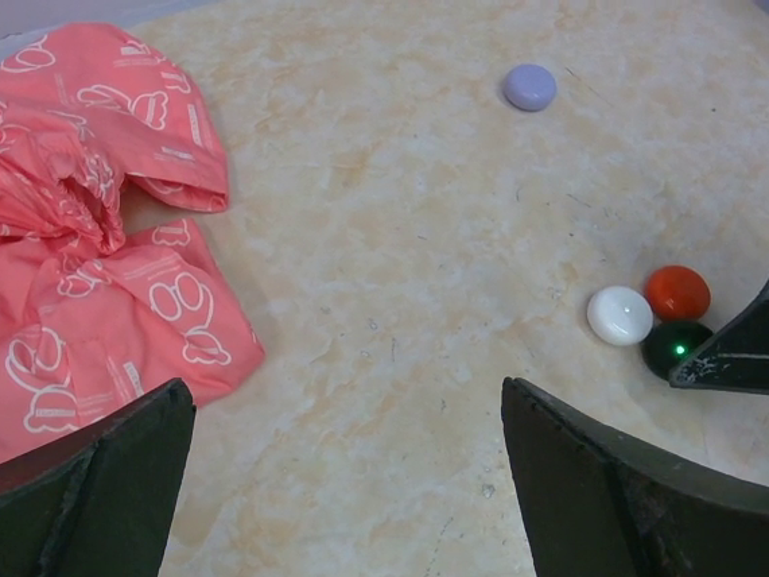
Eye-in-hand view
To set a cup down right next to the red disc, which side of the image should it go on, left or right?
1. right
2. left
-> 1. right
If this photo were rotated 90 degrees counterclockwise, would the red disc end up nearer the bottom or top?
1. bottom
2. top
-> 2. top
